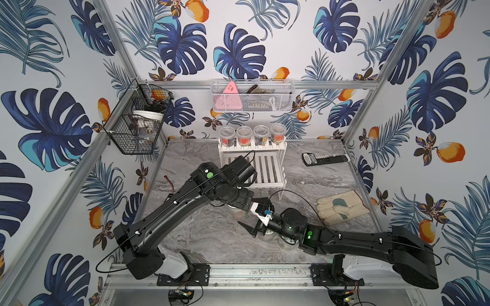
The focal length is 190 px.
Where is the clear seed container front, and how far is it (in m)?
(244, 133), 0.794 m
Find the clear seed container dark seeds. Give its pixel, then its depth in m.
(261, 132), 0.809 m
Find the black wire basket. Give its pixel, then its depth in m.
(133, 128), 0.945 m
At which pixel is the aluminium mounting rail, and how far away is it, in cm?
(222, 275), 77.4 cm
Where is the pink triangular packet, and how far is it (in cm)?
(226, 101), 89.3 cm
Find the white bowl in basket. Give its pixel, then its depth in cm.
(152, 115), 81.4 cm
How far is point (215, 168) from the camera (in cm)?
45.8
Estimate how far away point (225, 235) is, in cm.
86.9
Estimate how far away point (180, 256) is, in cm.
64.0
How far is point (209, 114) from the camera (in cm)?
112.9
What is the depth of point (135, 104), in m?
0.962
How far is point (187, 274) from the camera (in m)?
0.656
